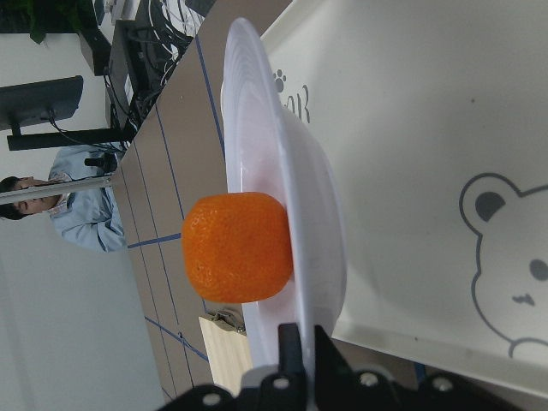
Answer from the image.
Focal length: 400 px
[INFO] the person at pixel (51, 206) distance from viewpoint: 1.770 m
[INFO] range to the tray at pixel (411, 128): 0.236 m
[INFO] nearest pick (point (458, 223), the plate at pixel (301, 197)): The plate at pixel (301, 197)
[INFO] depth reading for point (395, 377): 0.297 m
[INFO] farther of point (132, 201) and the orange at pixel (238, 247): Point (132, 201)
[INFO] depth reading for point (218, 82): 0.454 m
